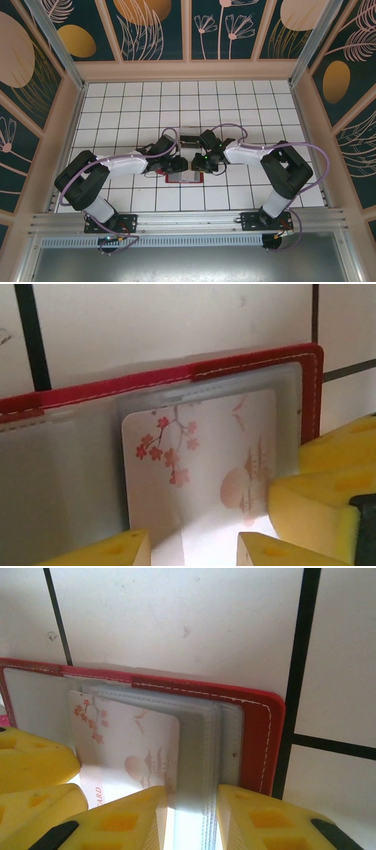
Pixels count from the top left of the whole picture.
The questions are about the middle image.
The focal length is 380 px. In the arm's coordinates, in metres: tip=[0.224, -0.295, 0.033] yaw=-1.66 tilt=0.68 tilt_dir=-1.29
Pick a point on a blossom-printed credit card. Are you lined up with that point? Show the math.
Blossom-printed credit card: at (200, 458)
Going straight down, the gripper lands at: (164, 526)
Offset right in the picture ≈ 0.012 m
Offset up in the picture ≈ 0.018 m
Picture right, in the arm's axes = (cos(yaw), sin(yaw)) = (cos(-1.66), sin(-1.66)) = (-0.089, -0.996)
Picture up, in the arm's axes = (-sin(yaw), cos(yaw)) = (0.996, -0.089)
Move = offset right × picture right + offset up × picture up = 0.012 × (-0.089, -0.996) + 0.018 × (0.996, -0.089) = (0.017, -0.014) m
Goal = tip + move = (0.224, -0.295) + (0.017, -0.014) = (0.241, -0.309) m
Distance to move = √(0.017² + (-0.014)²) = 0.022 m
Lined up (within 0.02 m)? 0.022 ≥ 0.02, so no
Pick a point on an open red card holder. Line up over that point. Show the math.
Open red card holder: at (171, 377)
Going straight down, the gripper lands at: (164, 526)
Offset right in the picture ≈ 0.008 m
Offset up in the picture ≈ 0.040 m
Picture right, in the arm's axes = (cos(yaw), sin(yaw)) = (cos(-1.66), sin(-1.66)) = (-0.089, -0.996)
Picture up, in the arm's axes = (-sin(yaw), cos(yaw)) = (0.996, -0.089)
Move = offset right × picture right + offset up × picture up = 0.008 × (-0.089, -0.996) + 0.040 × (0.996, -0.089) = (0.039, -0.012) m
Goal = tip + move = (0.224, -0.295) + (0.039, -0.012) = (0.263, -0.307) m
Distance to move = √(0.039² + (-0.012)²) = 0.041 m
Lined up before the move (within 0.02 m)? 0.041 ≥ 0.02, so no
